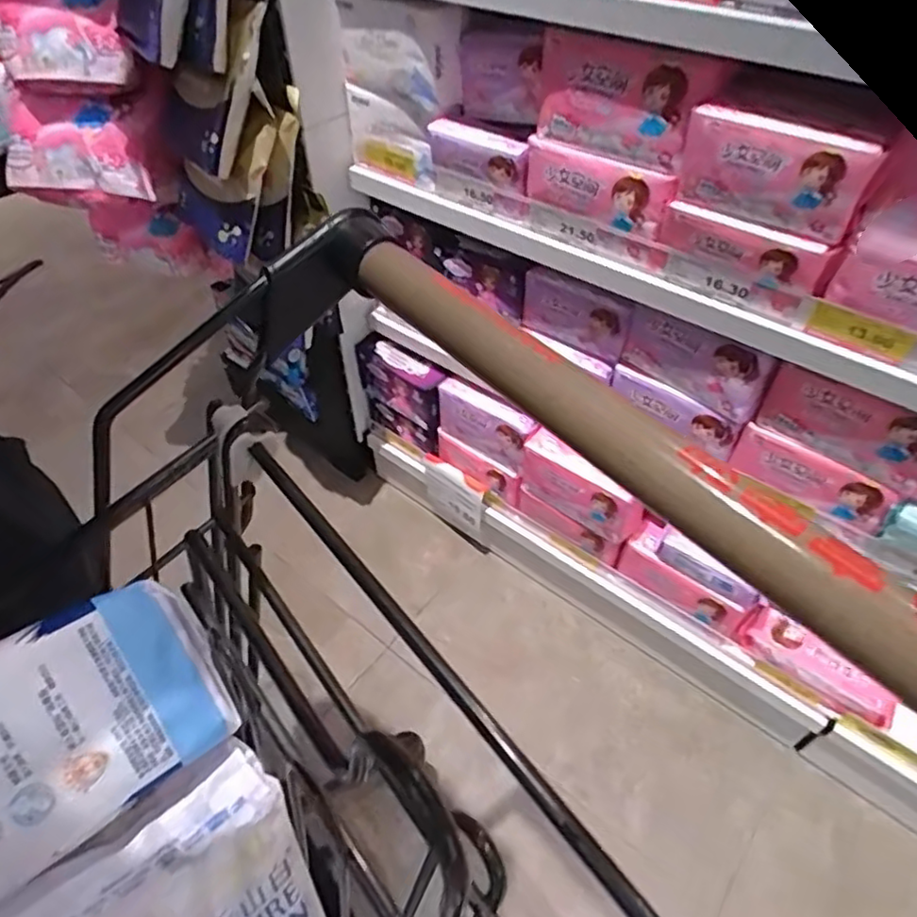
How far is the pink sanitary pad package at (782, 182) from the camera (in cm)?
56.1
